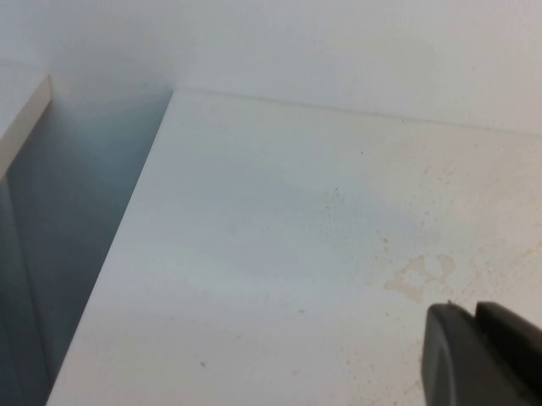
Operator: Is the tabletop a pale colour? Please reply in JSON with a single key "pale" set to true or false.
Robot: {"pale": true}
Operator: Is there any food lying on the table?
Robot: No, there isn't any.
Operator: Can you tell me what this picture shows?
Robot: It shows a mostly bare, whitish tabletop with some faint brownish marks on the right, a pale wall behind it, and the dark tips of a gripper at the lower right.
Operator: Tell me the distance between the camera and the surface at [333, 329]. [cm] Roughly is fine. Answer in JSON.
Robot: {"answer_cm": 38}
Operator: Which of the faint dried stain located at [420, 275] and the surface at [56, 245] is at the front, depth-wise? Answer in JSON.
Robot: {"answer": "faint dried stain located at [420, 275]"}
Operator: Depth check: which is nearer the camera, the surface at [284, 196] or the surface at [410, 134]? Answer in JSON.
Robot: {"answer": "surface at [284, 196]"}
